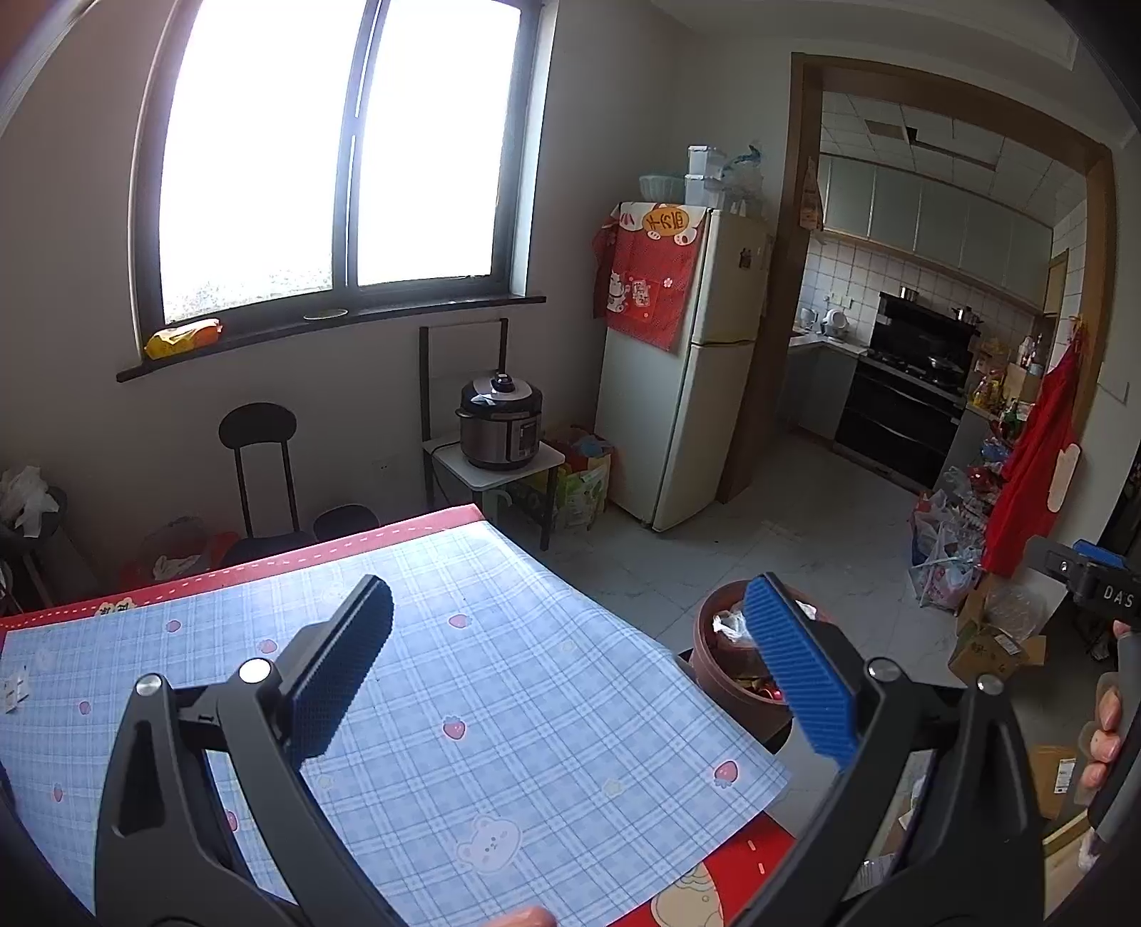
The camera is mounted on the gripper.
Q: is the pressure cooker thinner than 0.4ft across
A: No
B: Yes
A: A
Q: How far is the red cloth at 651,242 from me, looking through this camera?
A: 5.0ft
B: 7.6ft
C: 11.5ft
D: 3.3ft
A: A
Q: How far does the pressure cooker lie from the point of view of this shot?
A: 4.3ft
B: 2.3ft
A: A
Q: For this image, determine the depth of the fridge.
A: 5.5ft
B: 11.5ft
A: A
